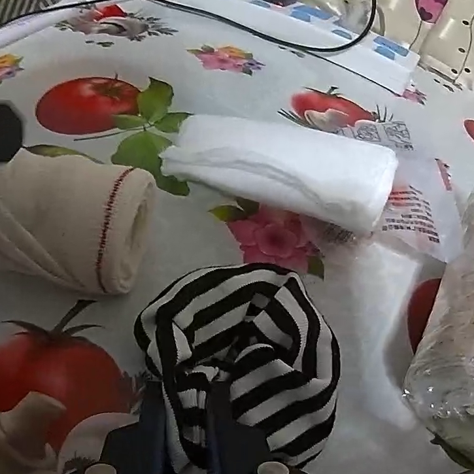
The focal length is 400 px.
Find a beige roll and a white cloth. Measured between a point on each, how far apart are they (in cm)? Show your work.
Beige roll: at (67, 232), depth ≈ 12.5 cm
White cloth: at (280, 169), depth ≈ 14.7 cm
Difference in the image plane ≈ 8.0 cm
Depth difference = 14.7 - 12.5 = 2.2 cm
Total distance = sqrt(difference in the image plane^2 + depth difference^2) = sqrt(8.0^2 + 2.2^2) = 8.3 cm
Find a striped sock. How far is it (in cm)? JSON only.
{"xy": [248, 350], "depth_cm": 12.1}
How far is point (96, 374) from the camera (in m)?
0.140
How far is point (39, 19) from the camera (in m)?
0.310
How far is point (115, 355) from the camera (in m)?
0.144
